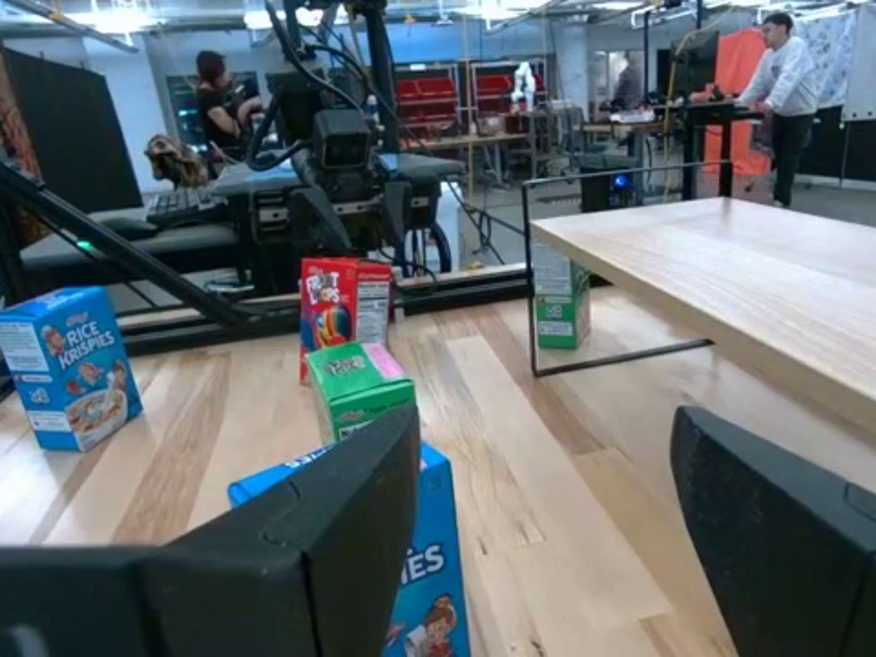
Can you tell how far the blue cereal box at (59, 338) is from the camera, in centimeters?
Approx. 45.8 cm.
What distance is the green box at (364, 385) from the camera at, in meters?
Approx. 0.295 m.
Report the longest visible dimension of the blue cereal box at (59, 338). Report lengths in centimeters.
Approx. 12.2 cm.
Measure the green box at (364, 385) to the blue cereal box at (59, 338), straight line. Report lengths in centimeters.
Approx. 32.2 cm.
